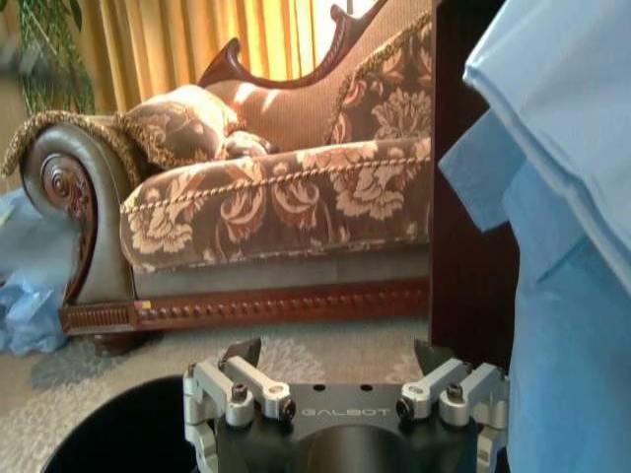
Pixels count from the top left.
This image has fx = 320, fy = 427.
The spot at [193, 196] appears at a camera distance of 91.8 centimetres.
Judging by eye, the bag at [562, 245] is 18.2 centimetres from the camera.
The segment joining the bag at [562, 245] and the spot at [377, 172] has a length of 71.5 centimetres.
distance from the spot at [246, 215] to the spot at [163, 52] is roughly 215.6 centimetres
